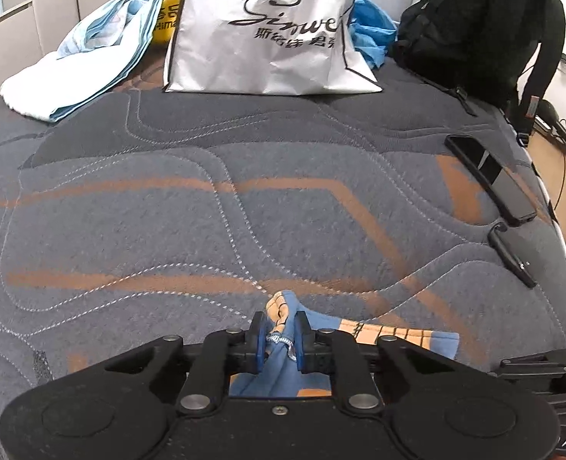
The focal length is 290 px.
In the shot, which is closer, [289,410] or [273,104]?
[289,410]

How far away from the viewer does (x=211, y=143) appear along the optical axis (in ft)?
0.978

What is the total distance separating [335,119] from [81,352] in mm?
364

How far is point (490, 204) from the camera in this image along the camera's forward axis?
0.283m

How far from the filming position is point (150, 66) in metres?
0.465

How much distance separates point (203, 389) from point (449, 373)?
64mm

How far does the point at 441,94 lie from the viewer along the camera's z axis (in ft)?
1.627

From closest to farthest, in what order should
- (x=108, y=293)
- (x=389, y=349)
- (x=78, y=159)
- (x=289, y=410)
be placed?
(x=289, y=410) → (x=389, y=349) → (x=108, y=293) → (x=78, y=159)

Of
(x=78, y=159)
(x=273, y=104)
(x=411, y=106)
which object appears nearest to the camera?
(x=78, y=159)

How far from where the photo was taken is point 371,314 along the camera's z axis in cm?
18.9

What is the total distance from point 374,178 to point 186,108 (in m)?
0.258

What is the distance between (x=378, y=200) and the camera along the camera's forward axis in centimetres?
26.1

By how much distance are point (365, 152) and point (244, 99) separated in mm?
181

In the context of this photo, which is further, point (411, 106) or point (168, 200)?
point (411, 106)

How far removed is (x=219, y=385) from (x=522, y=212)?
0.381m

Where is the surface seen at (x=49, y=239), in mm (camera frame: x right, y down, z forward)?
(-218, 3, 204)

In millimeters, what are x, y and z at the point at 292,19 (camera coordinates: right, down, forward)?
(12, -261, 287)

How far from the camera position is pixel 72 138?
0.306 metres

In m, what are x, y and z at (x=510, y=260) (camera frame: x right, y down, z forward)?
(0.230, 0.025, 0.223)

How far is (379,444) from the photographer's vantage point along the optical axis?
0.136 feet

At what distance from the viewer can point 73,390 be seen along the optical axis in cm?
4.9

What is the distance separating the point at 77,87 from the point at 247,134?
37.4 centimetres

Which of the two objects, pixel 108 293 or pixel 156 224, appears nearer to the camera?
pixel 108 293
